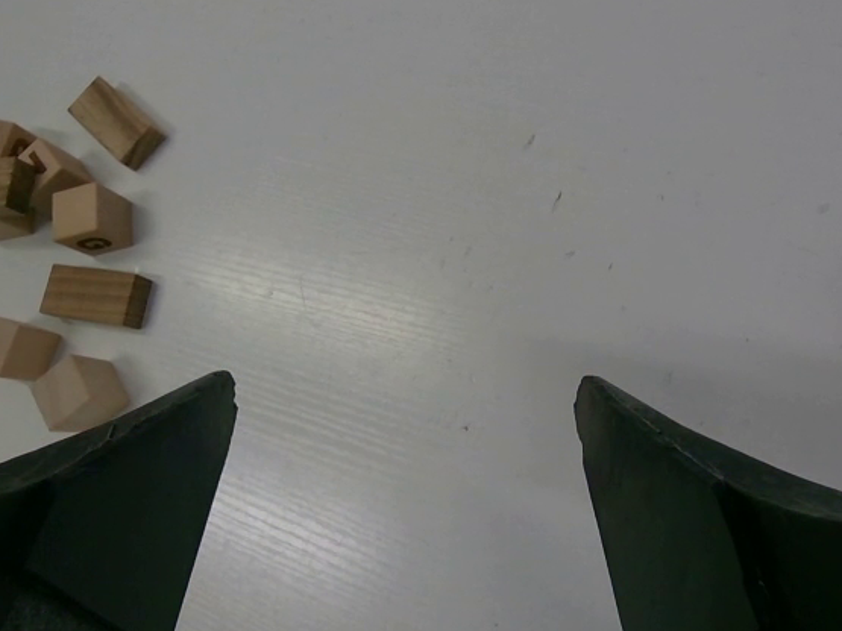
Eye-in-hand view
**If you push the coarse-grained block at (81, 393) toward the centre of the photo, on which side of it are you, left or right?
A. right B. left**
B

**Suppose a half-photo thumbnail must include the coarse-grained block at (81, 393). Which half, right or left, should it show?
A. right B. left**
B

